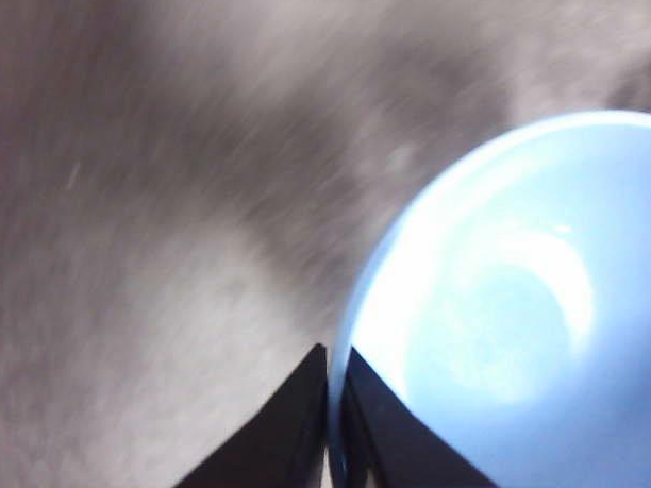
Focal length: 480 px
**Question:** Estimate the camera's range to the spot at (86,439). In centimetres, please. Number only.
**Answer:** 16.8

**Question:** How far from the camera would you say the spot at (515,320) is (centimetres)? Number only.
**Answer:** 15.1

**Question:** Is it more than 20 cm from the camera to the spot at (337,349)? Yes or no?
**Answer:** No

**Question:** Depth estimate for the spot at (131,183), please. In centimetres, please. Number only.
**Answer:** 16.7

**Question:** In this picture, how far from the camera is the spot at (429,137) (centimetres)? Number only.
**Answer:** 21.4

